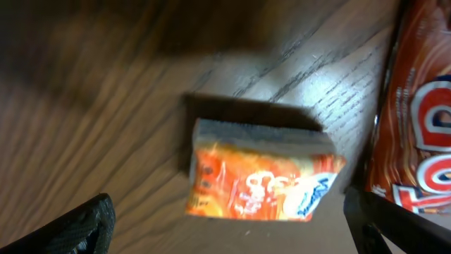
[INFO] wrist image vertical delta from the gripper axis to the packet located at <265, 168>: 0.9 cm up.
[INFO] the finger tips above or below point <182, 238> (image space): Above.
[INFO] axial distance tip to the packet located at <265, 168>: 1.6 cm.
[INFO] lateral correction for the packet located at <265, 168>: 1.9 cm right.
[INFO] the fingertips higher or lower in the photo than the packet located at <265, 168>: Lower.
